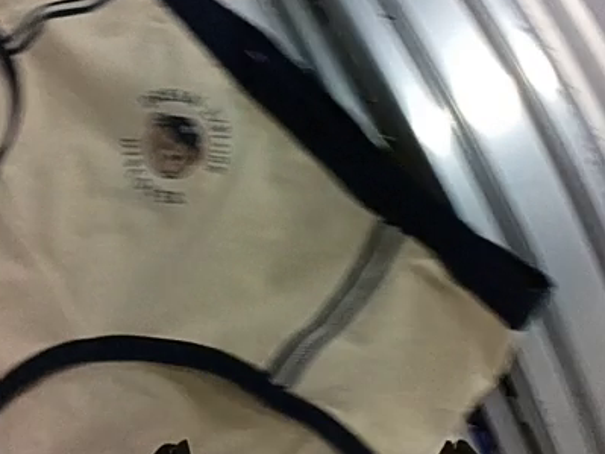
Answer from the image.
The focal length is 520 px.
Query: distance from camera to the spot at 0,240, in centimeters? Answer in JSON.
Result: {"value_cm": 17.7}
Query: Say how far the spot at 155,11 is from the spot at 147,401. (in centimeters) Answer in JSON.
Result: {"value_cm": 14.5}
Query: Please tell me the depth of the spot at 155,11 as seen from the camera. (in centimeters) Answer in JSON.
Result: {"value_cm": 18.3}
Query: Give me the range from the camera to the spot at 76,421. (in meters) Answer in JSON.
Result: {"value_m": 0.172}
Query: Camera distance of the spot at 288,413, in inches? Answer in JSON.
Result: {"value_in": 6.7}
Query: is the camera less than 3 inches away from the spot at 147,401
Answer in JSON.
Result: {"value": false}
